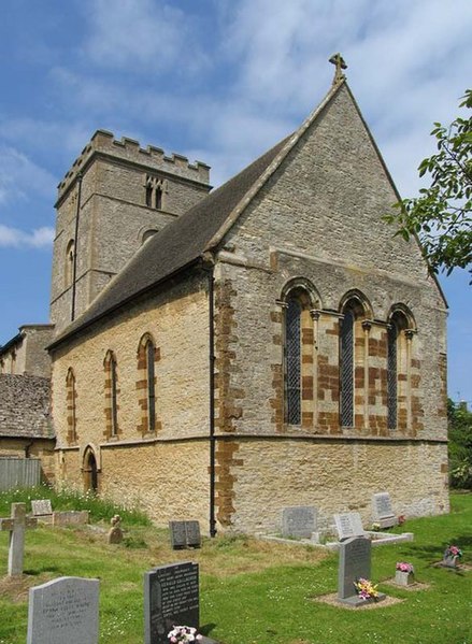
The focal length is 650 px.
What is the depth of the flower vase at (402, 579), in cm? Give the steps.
Opposite edges: (394, 579), (414, 579)
Real size ≈ 35.9 cm
Size in pixels = 414 - 394 = 20 px
Depth = focal length × real size / size in pixels = 650 × 35.9 / 20 = 1166.8 cm
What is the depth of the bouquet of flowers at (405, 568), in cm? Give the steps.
Opposite edges: (395, 566), (414, 571)
Real size ≈ 34.2 cm
Size in pixels = √((414 - 395)² + (571 - 566)²) = 20 px
Depth = focal length × real size / size in pixels = 650 × 34.2 / 20 = 1111.5 cm
